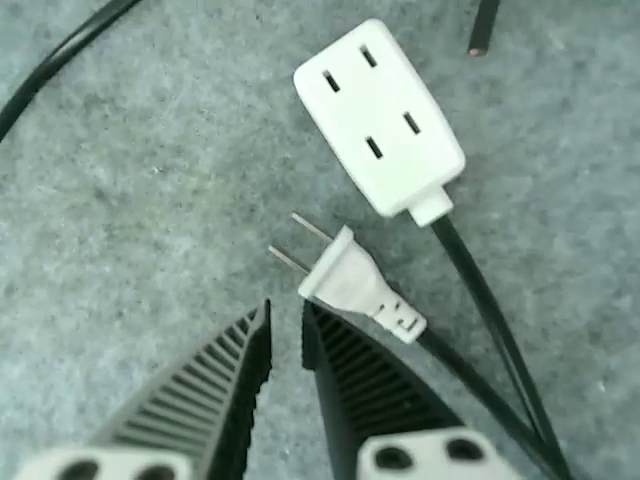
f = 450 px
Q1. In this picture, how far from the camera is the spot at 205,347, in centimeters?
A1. around 10.3 centimeters

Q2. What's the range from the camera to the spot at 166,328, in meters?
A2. around 0.154 meters

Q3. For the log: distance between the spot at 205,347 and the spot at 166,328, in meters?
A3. around 0.058 meters

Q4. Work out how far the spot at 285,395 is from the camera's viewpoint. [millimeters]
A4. around 148 millimeters

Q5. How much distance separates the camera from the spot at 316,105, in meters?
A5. around 0.125 meters

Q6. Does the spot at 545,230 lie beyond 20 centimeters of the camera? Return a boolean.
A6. false

